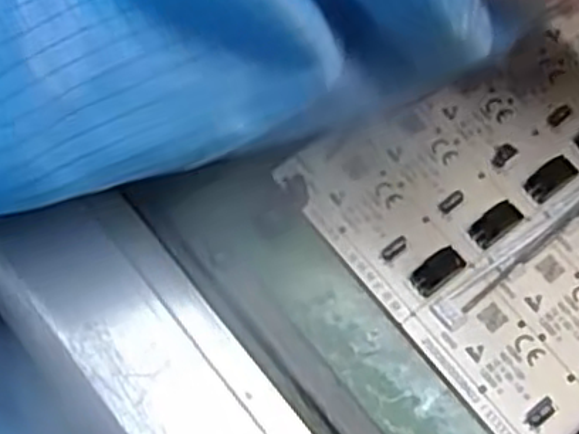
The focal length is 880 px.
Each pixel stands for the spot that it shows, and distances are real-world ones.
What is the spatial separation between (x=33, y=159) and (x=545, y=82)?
16.9cm

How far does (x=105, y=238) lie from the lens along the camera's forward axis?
0.919 ft

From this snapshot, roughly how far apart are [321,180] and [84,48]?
0.325 ft

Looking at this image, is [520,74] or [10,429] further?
[10,429]

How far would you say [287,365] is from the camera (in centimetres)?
25.6

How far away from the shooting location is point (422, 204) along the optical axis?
28.0 cm

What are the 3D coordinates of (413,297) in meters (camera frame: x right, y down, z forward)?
(0.038, 0.025, 0.269)

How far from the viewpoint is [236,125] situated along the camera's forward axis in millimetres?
223

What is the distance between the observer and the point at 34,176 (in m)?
0.223

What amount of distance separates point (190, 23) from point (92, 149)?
0.130ft

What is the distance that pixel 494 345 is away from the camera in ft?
0.860

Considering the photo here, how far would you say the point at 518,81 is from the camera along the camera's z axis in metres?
0.295

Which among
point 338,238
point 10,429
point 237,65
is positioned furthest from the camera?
point 10,429

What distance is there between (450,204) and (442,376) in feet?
0.179

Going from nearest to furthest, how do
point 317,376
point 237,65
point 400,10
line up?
point 400,10
point 237,65
point 317,376

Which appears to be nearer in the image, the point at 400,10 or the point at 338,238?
the point at 400,10

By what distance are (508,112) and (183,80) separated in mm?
124

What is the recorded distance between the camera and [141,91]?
0.216 metres

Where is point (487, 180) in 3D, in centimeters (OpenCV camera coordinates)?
(6.4, -1.2, 28.1)

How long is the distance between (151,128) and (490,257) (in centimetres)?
11.5

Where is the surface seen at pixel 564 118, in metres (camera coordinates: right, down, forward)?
(0.091, -0.033, 0.285)

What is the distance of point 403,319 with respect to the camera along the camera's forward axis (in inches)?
10.54

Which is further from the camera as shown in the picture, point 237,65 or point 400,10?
point 237,65
